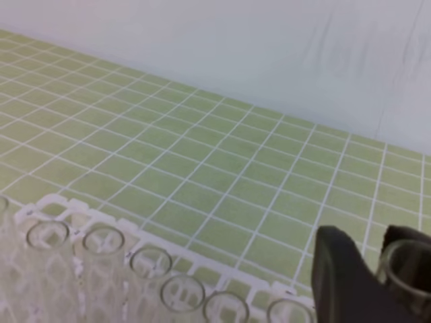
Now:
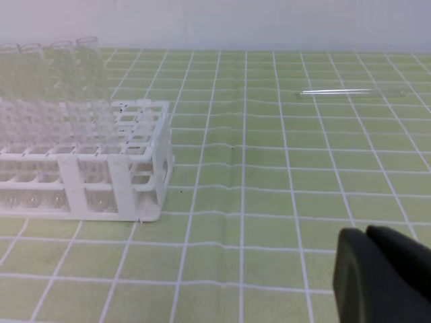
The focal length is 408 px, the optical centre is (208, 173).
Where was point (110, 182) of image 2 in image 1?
out of view
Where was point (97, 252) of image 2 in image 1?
out of view
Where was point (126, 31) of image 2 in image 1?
[304, 101]
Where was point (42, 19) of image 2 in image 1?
[212, 63]
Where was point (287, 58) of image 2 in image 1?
out of view
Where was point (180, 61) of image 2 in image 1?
[366, 163]
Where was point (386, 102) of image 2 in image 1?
out of view
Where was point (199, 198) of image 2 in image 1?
out of view
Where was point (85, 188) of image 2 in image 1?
out of view
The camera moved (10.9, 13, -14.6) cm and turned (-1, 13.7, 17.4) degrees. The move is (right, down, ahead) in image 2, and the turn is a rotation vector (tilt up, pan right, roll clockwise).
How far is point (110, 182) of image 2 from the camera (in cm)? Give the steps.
In image 1: out of view, so can't triangulate
Depth ≈ 33.4 cm
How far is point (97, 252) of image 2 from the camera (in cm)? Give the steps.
In image 1: out of view, so can't triangulate
Depth ≈ 33.0 cm
